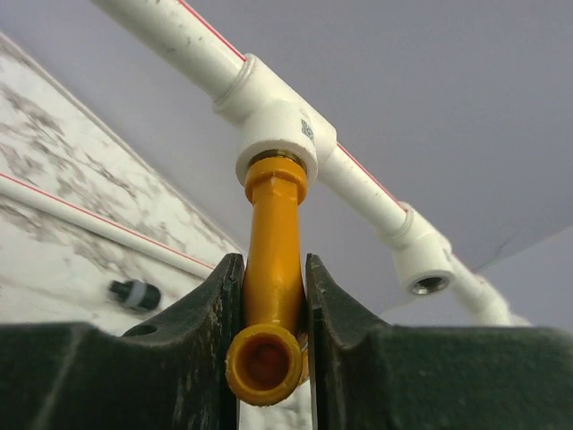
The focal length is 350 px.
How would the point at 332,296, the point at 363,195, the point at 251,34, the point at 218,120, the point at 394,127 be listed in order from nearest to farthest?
the point at 332,296 < the point at 363,195 < the point at 251,34 < the point at 394,127 < the point at 218,120

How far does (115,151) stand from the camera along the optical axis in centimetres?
60.9

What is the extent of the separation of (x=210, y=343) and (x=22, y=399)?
0.049m

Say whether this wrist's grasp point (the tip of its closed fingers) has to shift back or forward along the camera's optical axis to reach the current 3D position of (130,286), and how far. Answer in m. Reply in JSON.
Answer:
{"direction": "forward", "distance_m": 0.310}

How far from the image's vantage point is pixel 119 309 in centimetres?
46.4

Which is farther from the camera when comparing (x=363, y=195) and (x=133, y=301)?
(x=133, y=301)

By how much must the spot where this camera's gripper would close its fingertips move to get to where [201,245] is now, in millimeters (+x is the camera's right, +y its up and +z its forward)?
(-156, -31, 501)

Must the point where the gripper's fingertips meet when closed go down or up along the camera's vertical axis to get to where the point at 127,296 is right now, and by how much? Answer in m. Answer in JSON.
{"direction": "down", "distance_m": 0.084}

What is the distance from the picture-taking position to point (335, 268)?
728mm

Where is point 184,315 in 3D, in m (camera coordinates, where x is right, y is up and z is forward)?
(-0.025, -0.023, 0.083)

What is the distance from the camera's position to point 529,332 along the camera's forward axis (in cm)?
3.3

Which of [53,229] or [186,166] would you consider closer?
[53,229]

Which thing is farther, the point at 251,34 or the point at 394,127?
the point at 394,127

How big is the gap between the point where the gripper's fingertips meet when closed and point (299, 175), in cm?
4.0

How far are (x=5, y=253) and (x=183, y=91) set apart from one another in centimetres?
33.9

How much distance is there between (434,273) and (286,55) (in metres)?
0.408

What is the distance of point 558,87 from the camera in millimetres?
483

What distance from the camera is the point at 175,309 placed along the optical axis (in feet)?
0.289

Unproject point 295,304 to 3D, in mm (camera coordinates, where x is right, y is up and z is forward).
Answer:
(2, -29, 119)

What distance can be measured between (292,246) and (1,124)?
1.777ft

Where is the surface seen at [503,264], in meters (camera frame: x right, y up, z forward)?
(0.400, -0.088, 0.649)

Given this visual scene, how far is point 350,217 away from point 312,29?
32.1 centimetres

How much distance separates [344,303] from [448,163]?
1.799 ft

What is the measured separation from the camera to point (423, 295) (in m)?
0.252

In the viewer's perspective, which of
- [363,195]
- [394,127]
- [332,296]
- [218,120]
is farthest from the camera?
[218,120]

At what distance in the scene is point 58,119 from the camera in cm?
55.2

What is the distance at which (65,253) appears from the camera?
1.476 ft
